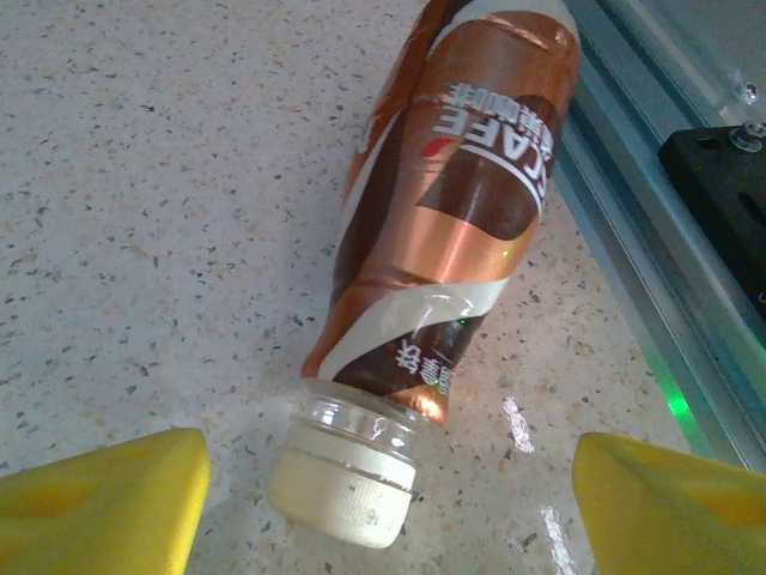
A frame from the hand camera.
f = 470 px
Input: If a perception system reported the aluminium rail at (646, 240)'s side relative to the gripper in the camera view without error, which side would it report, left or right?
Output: right
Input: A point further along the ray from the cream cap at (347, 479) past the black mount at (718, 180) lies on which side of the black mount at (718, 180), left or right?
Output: right
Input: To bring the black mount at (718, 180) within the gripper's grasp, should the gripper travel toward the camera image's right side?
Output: yes
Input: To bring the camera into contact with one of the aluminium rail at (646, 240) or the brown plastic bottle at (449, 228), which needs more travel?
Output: the aluminium rail
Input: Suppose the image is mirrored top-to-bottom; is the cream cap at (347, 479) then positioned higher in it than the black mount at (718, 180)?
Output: yes
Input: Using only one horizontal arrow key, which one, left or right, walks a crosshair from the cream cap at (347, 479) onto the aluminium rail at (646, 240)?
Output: right
